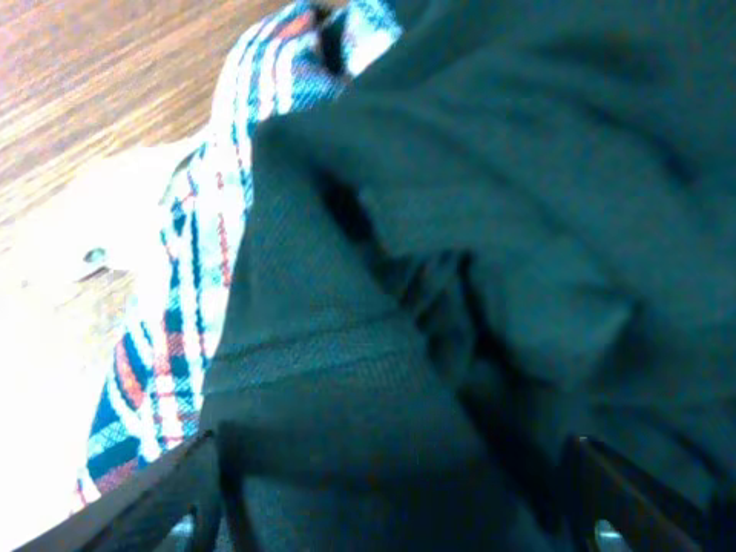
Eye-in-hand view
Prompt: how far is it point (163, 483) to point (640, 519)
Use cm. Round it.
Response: 7 centimeters

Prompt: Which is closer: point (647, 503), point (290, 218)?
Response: point (647, 503)

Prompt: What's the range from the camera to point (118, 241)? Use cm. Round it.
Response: 19 centimeters

